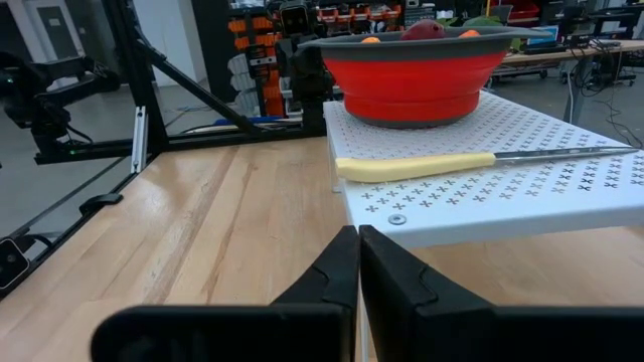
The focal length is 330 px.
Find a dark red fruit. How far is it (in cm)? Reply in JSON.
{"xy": [426, 29], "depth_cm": 30.3}
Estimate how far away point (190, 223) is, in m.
0.450
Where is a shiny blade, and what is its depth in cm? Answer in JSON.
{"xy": [546, 155], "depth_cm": 22.8}
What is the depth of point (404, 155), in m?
0.254
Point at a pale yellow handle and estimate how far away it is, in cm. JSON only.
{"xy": [400, 169], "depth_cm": 21.2}
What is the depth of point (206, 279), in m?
0.345
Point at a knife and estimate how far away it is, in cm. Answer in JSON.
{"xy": [363, 170], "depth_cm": 21.1}
